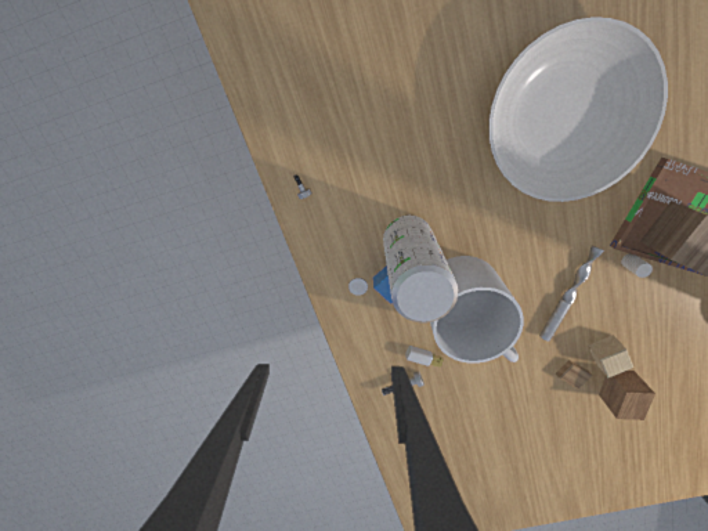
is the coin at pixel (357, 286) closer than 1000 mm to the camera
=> yes
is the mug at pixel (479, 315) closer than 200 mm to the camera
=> no
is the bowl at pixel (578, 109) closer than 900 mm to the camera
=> yes
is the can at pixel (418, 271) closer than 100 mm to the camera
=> no
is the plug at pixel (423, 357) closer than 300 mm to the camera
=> no
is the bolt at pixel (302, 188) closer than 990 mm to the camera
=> yes
